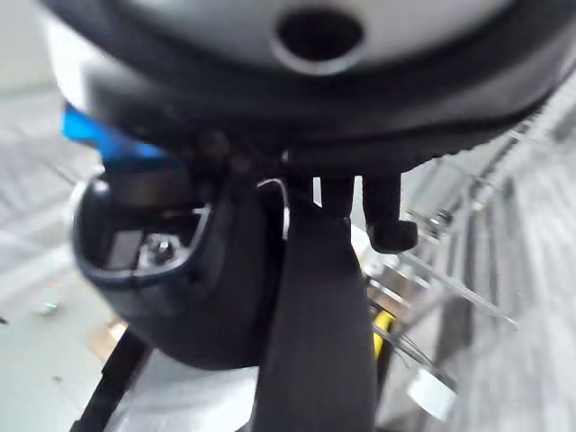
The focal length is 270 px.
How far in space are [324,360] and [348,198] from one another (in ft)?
0.228

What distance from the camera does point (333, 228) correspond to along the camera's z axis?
8.1 centimetres

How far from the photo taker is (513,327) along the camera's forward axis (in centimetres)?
93.8

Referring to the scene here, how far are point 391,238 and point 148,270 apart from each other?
9.7cm

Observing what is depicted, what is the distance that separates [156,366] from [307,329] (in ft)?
0.695

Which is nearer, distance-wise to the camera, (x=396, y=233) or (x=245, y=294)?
(x=245, y=294)

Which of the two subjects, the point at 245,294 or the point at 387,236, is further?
the point at 387,236

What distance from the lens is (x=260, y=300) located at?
6.5cm

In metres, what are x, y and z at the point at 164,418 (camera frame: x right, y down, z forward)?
(-0.097, 0.148, 0.203)

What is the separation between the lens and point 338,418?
55 mm

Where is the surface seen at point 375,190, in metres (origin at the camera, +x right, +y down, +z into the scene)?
(0.034, -0.012, 0.111)

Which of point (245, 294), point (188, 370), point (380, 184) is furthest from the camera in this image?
point (188, 370)

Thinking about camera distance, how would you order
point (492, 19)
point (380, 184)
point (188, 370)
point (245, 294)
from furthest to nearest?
point (188, 370) → point (380, 184) → point (245, 294) → point (492, 19)

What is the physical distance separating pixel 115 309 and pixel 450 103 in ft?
0.255

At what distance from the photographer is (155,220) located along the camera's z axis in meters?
0.058

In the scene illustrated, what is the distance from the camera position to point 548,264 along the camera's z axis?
0.948m

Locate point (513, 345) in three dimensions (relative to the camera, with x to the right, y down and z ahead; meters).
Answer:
(0.733, 0.417, 0.902)

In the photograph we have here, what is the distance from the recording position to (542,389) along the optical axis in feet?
2.442

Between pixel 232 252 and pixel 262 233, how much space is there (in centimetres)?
1.0

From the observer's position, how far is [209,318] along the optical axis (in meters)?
0.060

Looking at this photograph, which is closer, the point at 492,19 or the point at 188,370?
the point at 492,19

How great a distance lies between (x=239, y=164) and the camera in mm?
61
